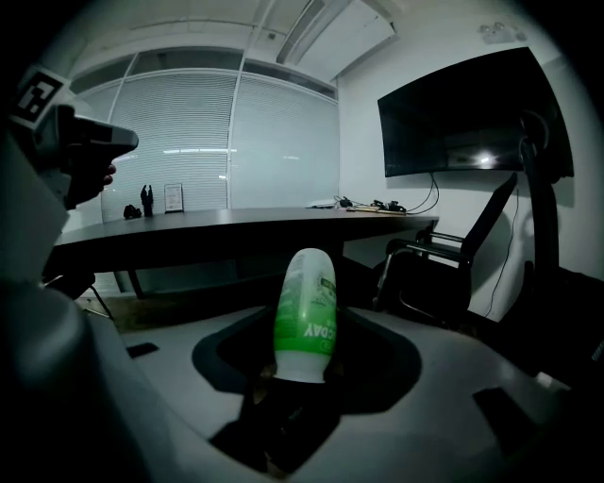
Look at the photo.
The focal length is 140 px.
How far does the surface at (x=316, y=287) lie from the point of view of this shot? The depth is 0.09 meters.
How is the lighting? The scene is dim, with dark, vignetted edges.
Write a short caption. Wide-angle gripper view of a meeting room
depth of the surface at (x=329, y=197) The depth is 1.70 meters.
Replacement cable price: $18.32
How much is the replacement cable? $18.32
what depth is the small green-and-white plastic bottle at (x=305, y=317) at 0.08 meters, roughly.
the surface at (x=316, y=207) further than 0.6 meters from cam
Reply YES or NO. YES
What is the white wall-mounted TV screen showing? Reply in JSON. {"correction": "The screen on the wall is black, not white, and it appears to be off, with only a light reflected in it."}
